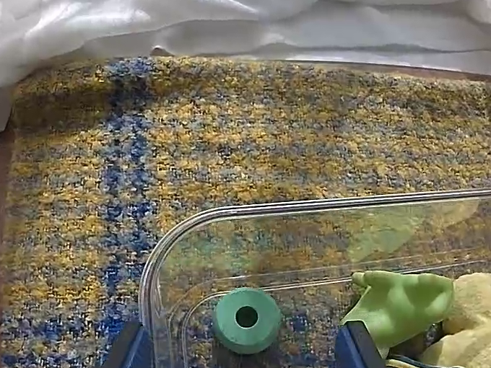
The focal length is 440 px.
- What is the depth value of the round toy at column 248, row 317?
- 0.21m
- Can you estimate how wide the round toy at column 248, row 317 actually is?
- 0.03m
